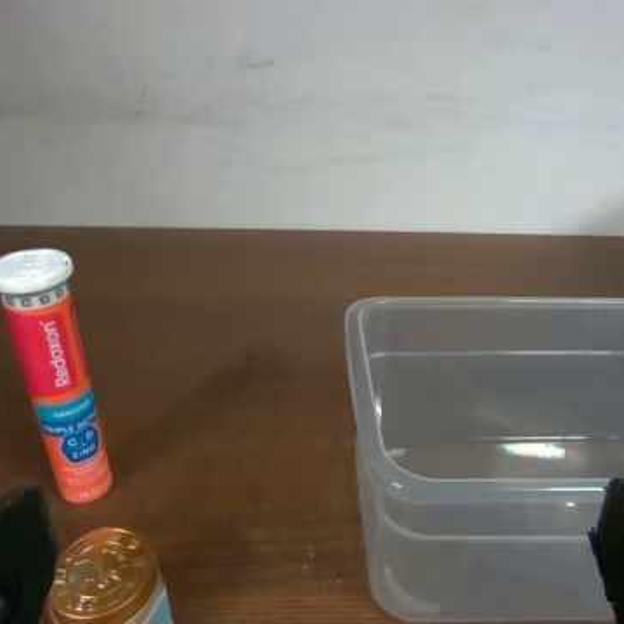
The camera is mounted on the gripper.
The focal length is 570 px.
- Looking through the wrist camera, on which side of the gripper would you find the gold-lidded jar: left or right?
- Left
- To push the gold-lidded jar aside, should the gripper travel along the right or left part of the frame?
- Left
- Using clock directions with 12 straight ahead, is the container near column 26, row 276 nearer 9 o'clock or 3 o'clock for someone in front of the camera facing it?
- 3 o'clock
